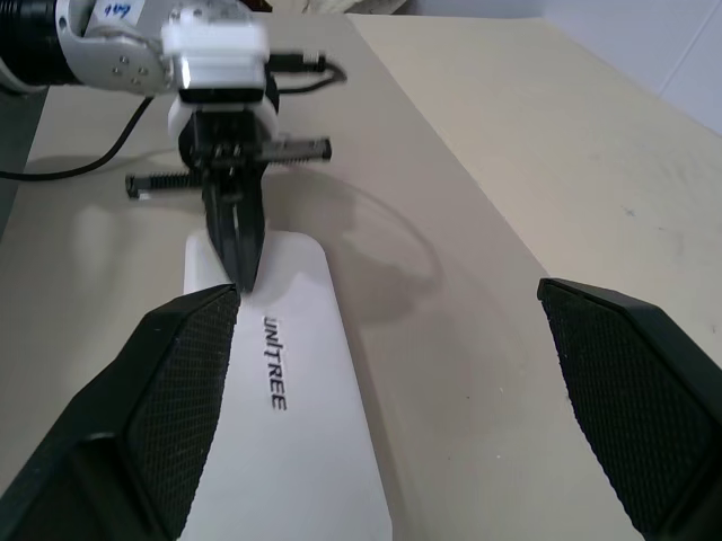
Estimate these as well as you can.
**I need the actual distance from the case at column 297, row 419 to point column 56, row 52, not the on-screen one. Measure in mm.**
259

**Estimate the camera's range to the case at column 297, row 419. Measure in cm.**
21.7

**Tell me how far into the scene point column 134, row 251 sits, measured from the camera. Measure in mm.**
297

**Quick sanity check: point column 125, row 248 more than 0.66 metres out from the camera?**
no

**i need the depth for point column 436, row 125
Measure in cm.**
47.6

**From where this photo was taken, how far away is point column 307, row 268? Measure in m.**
0.294

